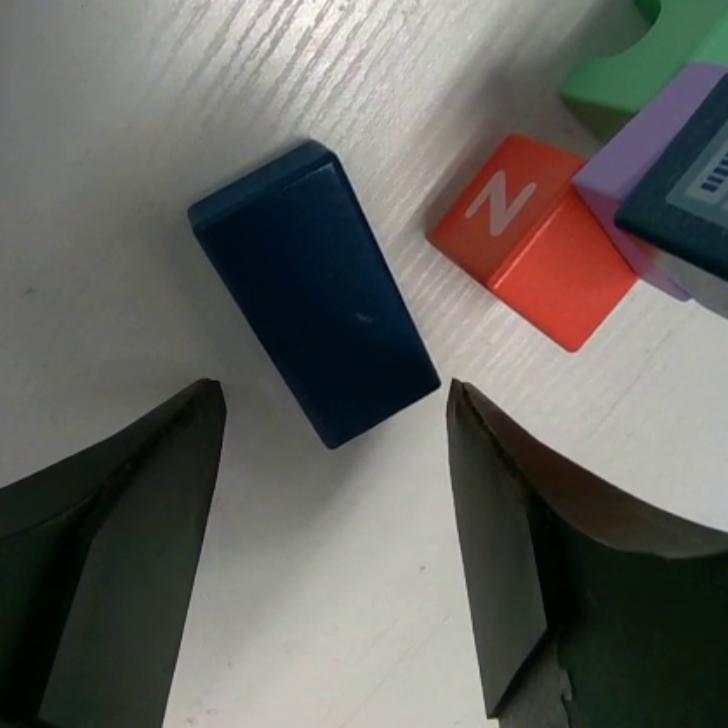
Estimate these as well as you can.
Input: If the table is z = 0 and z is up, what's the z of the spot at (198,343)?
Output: The spot at (198,343) is 0.0cm above the table.
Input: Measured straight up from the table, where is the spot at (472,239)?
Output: The spot at (472,239) is 1.6cm above the table.
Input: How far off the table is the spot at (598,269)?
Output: Relative to the table, the height of the spot at (598,269) is 2.9cm.
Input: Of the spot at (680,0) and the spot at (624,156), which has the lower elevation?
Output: The one that's lower is the spot at (680,0).
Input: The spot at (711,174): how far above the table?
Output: Relative to the table, the height of the spot at (711,174) is 5.7cm.
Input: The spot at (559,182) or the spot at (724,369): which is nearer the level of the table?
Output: The one that's lower is the spot at (724,369).
